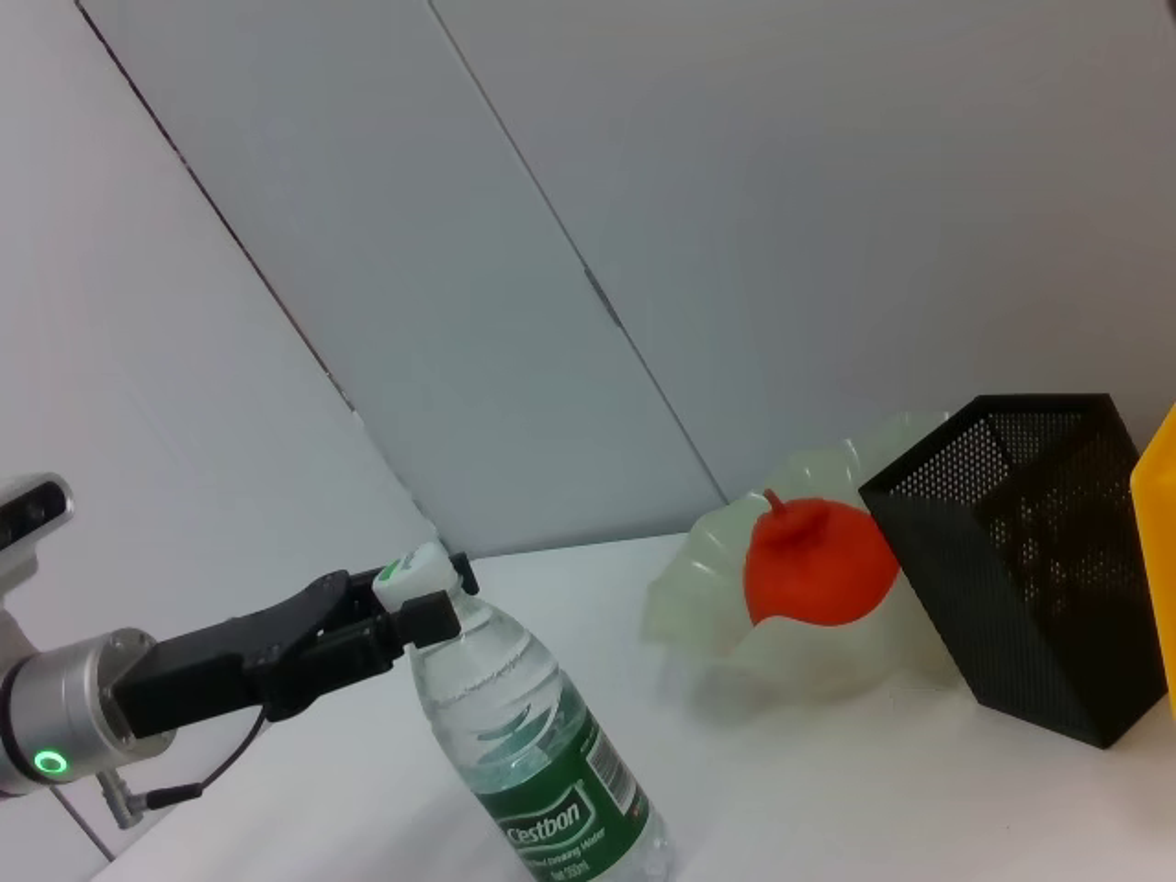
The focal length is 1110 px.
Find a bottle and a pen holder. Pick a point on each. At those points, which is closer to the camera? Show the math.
Bottle: at (517, 730), depth ≈ 44.7 cm
Pen holder: at (1006, 519), depth ≈ 38.6 cm
Compare the depths: 38.6 < 44.7
Closer: pen holder
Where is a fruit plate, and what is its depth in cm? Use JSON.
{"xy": [695, 607], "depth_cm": 61.6}
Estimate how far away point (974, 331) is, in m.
0.60
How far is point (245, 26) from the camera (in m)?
0.85
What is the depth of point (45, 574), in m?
0.89
